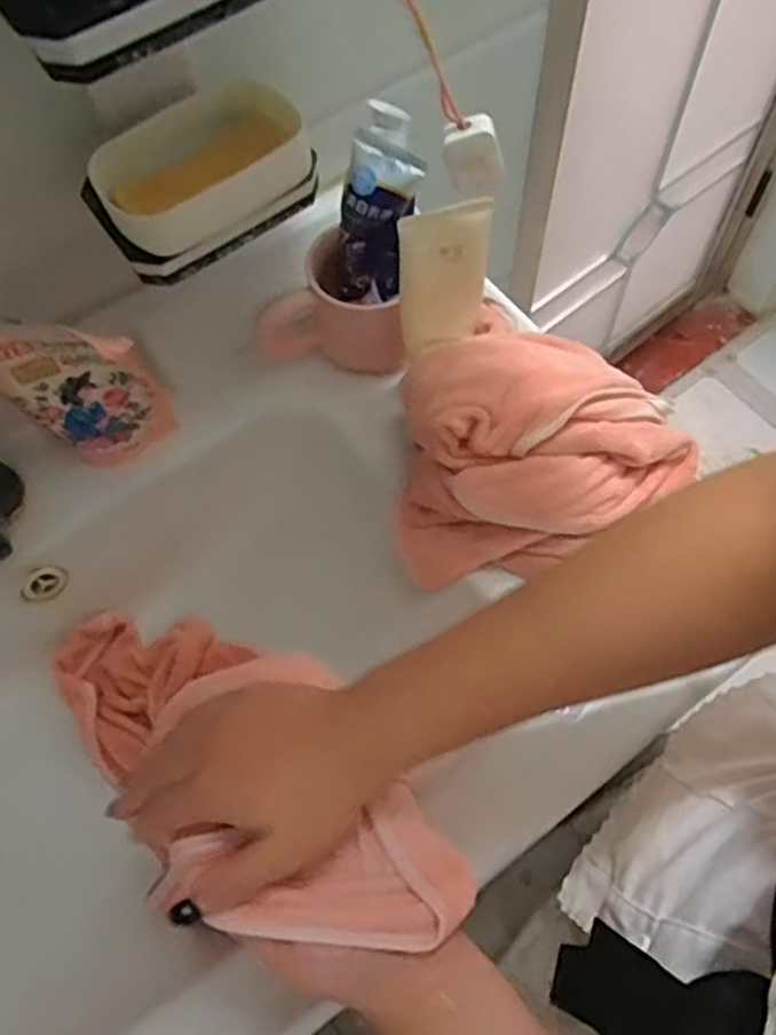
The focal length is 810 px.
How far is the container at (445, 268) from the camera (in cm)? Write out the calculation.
Edges: (490, 199), (408, 357)
Real size ~ 11.6 cm
Size in the image = sqrt((490 - 408)**2 + (357 - 199)**2) = 178 px
Depth = focal length * real size / size in the image = 810 * 11.6 / 178 = 52.8 cm
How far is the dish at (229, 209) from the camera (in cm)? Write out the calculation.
Edges: (103, 230), (301, 116)
Real size ~ 13.6 cm
Size in the image = sqrt((301 - 103)**2 + (230 - 116)**2) = 228 px
Depth = focal length * real size / size in the image = 810 * 13.6 / 228 = 48.3 cm
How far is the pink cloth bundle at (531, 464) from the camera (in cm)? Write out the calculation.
Edges: (411, 460), (699, 460)
Real size ~ 19.3 cm
Size in the image = 699 - 411 = 288 px
Depth = focal length * real size / size in the image = 810 * 19.3 / 288 = 54.3 cm
